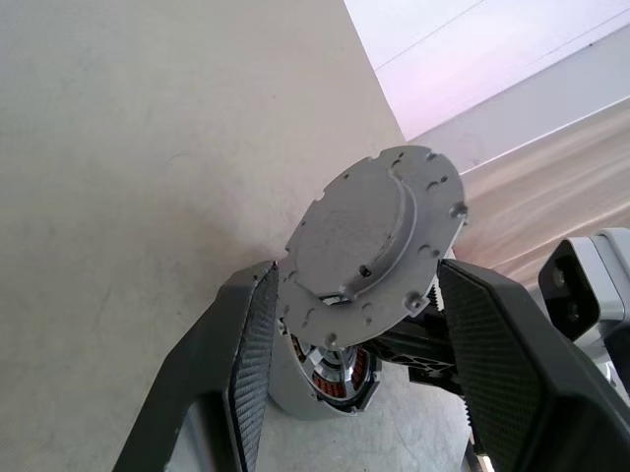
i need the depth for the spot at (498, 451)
about 7.2 centimeters

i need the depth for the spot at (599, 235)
about 17.4 centimeters

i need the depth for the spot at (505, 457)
about 6.9 centimeters

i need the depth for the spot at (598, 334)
about 16.4 centimeters

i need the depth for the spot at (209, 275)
about 19.5 centimeters

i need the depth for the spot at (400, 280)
about 13.2 centimeters

